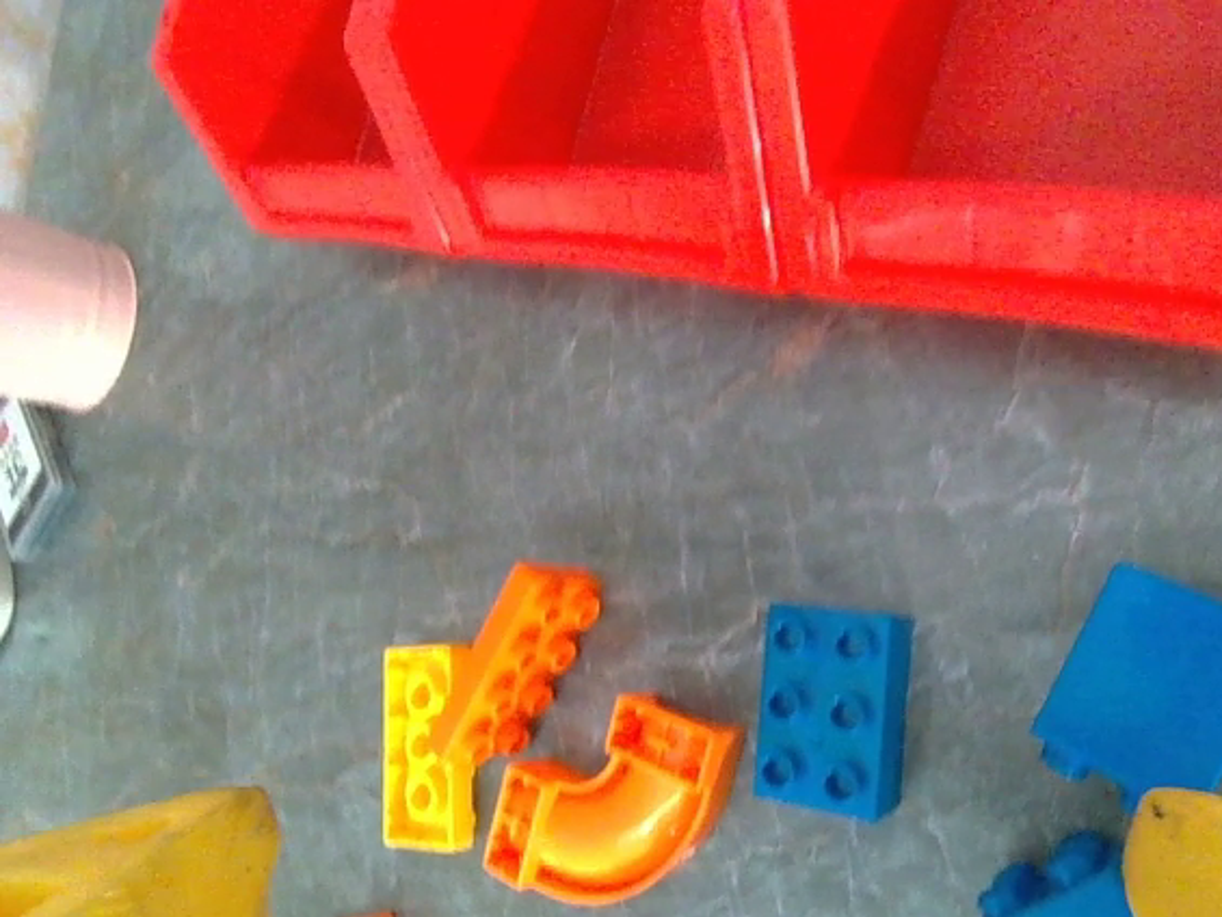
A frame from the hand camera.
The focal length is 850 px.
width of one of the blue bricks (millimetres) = 35
